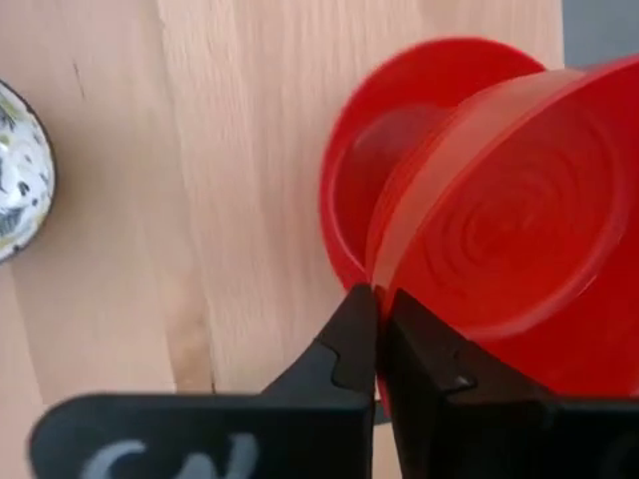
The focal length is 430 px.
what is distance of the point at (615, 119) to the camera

roughly 118 mm

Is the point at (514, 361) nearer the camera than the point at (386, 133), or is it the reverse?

the point at (514, 361)

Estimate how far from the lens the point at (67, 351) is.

roughly 331 mm

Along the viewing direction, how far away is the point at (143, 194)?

roughly 331 mm

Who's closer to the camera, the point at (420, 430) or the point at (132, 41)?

the point at (420, 430)

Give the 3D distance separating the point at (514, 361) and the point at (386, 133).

roughly 102 mm

